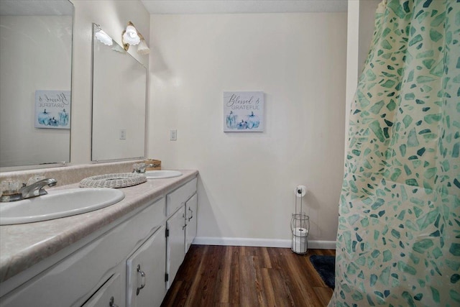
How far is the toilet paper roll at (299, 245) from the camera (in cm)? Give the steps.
Opposite edges: (299, 236), (299, 254)
Actual size ≈ 17.3 cm
Size in pixels = 254 - 236 = 18 px
Focal length ≈ 170 px
Distance = focal length · actual size / size in pixels = 170 · 17.3 / 18 = 163.4 cm
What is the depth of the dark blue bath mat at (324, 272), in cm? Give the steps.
Opposite edges: (329, 255), (329, 287)
Actual size ≈ 28.6 cm
Size in pixels = 287 - 255 = 32 px
Distance = focal length · actual size / size in pixels = 170 · 28.6 / 32 = 151.9 cm
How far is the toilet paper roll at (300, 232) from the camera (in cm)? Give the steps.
Opposite edges: (293, 231), (308, 233)
Actual size ≈ 15.1 cm
Size in pixels = √((308 - 293)² + (233 - 231)²) = 15 px
Distance = focal length · actual size / size in pixels = 170 · 15.1 / 15 = 171.1 cm
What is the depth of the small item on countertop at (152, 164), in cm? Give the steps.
Opposite edges: (143, 162), (161, 162)
Actual size ≈ 17.4 cm
Size in pixels = 161 - 143 = 18 px
Distance = focal length · actual size / size in pixels = 170 · 17.4 / 18 = 164.3 cm
